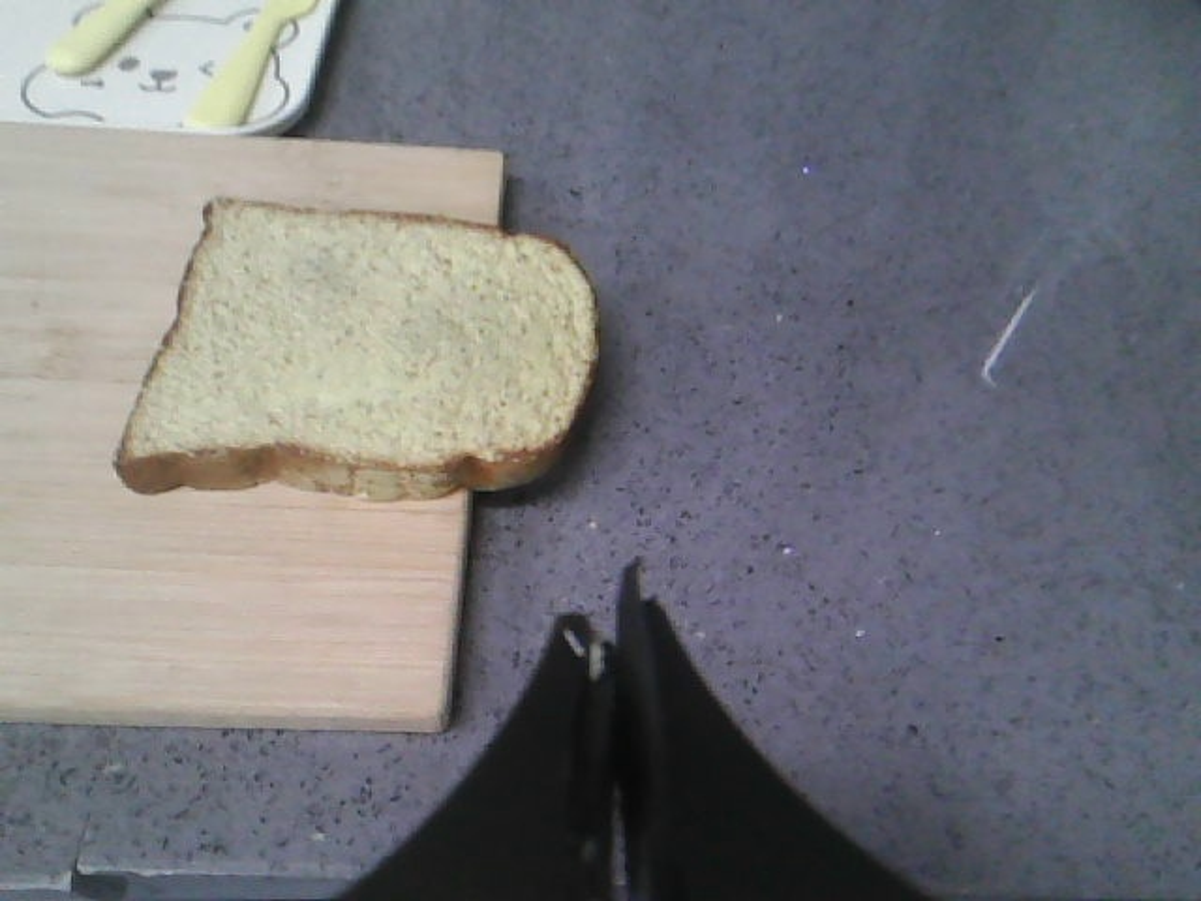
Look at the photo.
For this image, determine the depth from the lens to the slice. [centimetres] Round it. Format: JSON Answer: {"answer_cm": 31}
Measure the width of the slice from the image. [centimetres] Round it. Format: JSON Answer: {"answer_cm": 14}
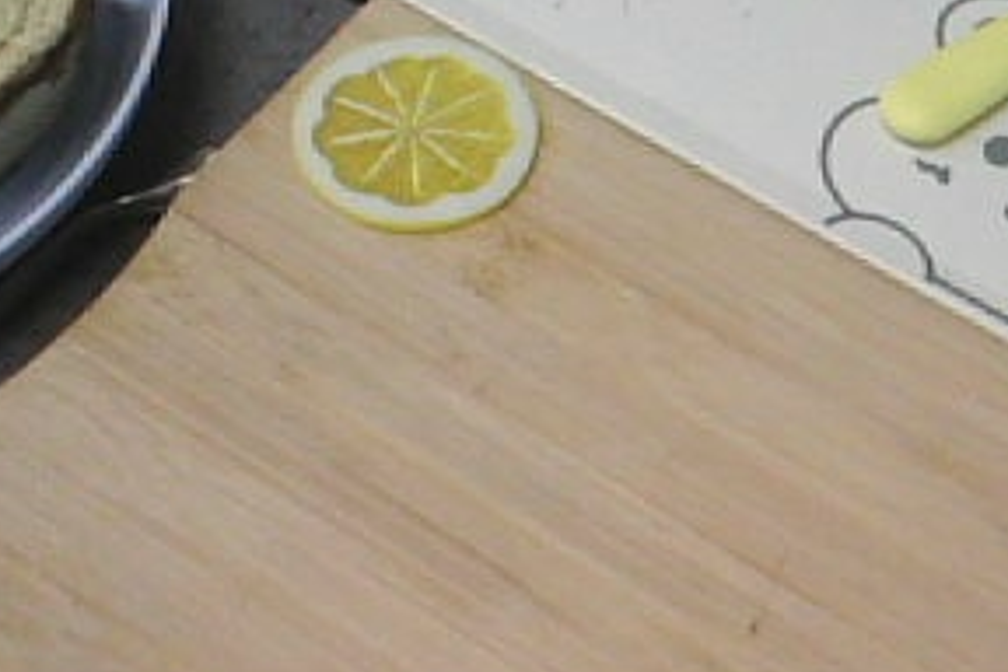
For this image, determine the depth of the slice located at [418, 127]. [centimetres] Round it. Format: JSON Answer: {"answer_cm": 42}
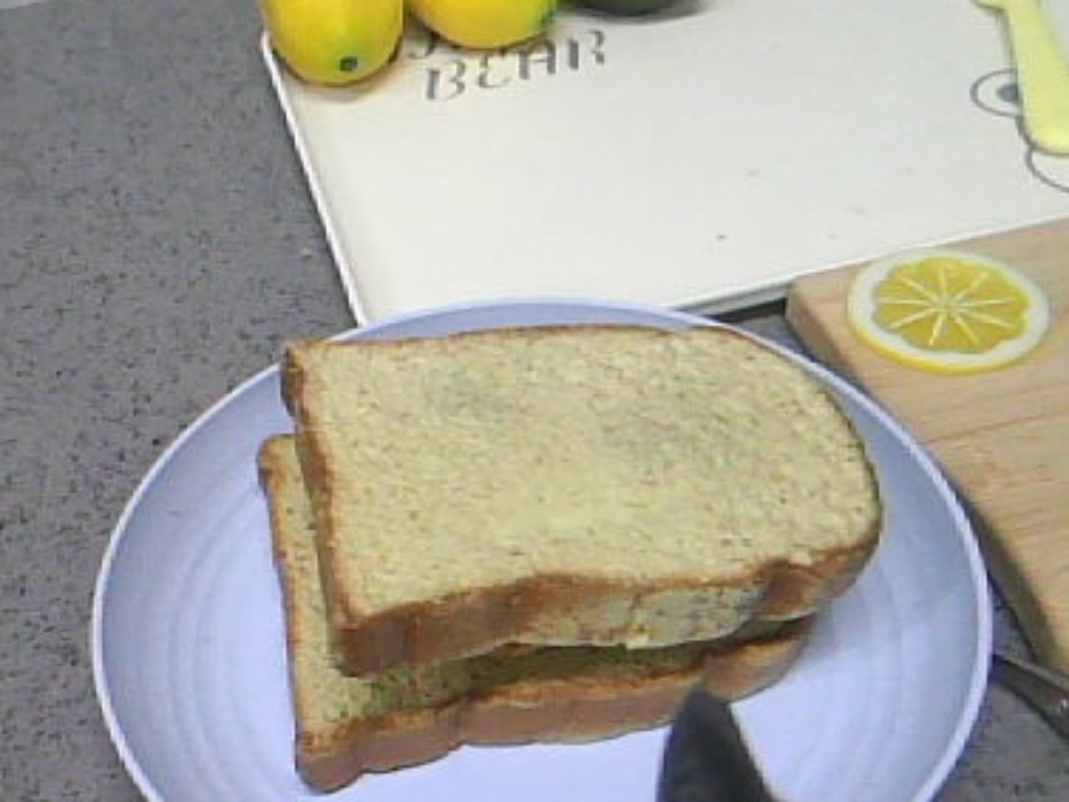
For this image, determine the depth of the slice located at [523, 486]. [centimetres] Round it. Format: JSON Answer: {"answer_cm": 34}
